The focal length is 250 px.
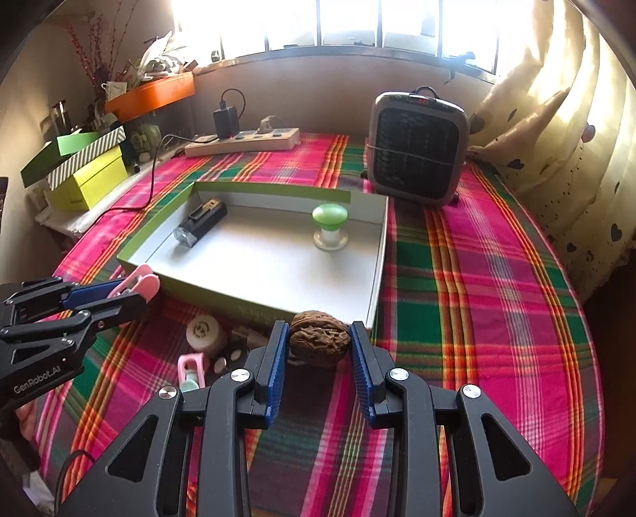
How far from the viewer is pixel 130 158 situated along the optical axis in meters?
0.489

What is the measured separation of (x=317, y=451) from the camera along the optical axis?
114mm

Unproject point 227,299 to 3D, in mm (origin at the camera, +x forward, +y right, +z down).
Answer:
(154, -59, 22)

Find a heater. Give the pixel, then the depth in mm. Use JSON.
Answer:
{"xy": [417, 146], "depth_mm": 231}

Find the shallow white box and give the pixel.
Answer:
(379,259)

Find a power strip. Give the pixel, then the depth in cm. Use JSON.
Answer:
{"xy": [242, 143], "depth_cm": 42.6}

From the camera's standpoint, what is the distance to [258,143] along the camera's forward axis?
42.1cm

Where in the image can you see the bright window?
(338, 24)

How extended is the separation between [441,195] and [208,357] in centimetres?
28.4

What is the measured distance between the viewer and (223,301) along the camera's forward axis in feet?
0.518

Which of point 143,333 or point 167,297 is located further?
point 167,297

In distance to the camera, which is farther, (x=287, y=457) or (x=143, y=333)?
(x=143, y=333)

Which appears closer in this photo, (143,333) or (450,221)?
(143,333)

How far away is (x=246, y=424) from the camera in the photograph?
0.209ft

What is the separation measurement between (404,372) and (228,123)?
52.1cm

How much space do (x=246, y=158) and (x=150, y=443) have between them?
452 mm

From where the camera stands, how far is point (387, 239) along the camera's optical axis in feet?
0.783

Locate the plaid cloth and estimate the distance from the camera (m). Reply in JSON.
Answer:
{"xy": [477, 318], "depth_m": 0.170}

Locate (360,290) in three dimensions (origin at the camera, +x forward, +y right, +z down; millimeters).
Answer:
(194, 36, 19)

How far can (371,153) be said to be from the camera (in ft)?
0.871

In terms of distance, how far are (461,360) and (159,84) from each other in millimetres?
737

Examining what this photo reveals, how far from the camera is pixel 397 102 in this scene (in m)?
0.212
